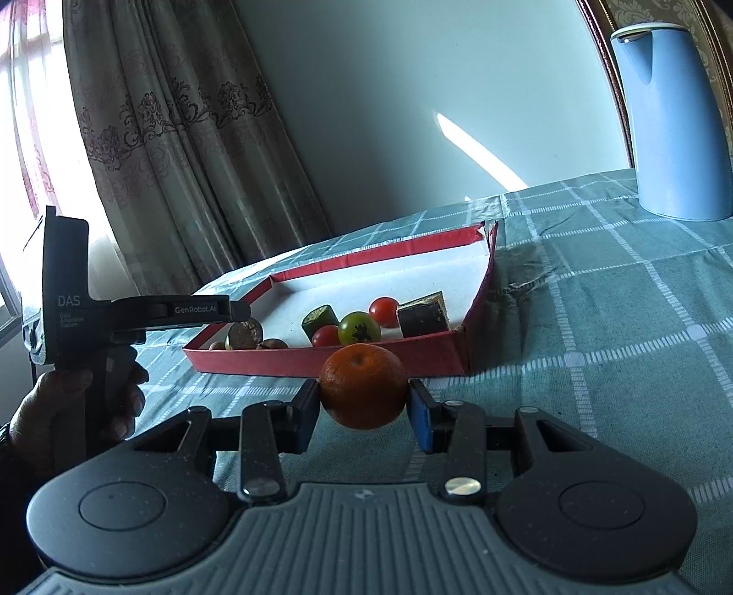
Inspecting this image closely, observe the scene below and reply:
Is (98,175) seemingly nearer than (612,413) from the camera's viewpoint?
No

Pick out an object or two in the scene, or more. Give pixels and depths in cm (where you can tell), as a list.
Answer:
- teal checked cloth [595, 320]: 19.4 cm
- box [320, 361]
- blue kettle [669, 119]

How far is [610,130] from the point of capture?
0.681 meters

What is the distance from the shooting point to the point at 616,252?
252 millimetres

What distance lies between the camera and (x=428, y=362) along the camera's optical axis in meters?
0.210

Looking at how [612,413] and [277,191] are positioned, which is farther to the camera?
[277,191]

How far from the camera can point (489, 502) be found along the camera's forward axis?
5.3 centimetres

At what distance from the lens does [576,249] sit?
0.288 metres

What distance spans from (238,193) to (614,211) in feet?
3.676

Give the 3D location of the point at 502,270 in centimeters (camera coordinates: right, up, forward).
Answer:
(13.5, 3.3, 31.1)

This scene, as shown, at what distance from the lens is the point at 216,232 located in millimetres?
1086

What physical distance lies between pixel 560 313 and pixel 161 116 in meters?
1.209

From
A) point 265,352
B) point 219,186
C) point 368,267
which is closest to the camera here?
point 265,352

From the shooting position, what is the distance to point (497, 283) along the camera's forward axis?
0.959ft

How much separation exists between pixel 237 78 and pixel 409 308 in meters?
1.418

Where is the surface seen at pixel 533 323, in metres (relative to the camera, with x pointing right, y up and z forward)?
(0.121, -0.013, 0.221)

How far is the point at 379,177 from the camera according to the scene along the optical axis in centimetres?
123.4

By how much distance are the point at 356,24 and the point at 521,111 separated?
65.6 centimetres
